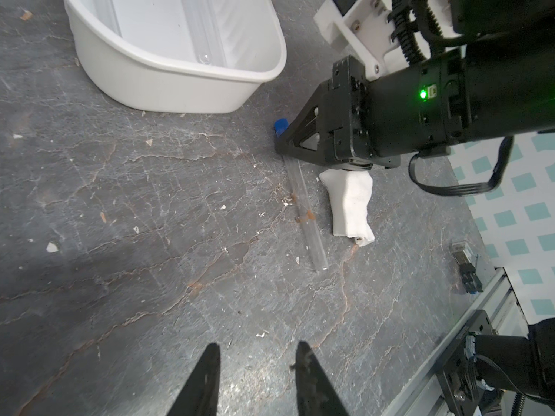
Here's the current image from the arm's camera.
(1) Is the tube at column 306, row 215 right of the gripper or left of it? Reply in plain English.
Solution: Pretty sure it's right.
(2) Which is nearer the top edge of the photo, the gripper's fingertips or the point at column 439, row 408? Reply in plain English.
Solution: The gripper's fingertips are nearer the top of the photo than the point at column 439, row 408.
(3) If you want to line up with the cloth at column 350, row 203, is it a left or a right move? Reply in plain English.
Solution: For the cloth at column 350, row 203, it's right.
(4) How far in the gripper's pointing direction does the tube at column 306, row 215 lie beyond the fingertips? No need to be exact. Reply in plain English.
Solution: About 7 in.
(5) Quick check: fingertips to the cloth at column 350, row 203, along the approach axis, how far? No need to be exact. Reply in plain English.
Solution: Roughly 7 in.
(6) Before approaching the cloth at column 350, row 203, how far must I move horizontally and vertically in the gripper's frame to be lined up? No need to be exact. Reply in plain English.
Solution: It's 4 in to the right and 1 in down.
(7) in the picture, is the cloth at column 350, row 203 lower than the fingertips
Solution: No.
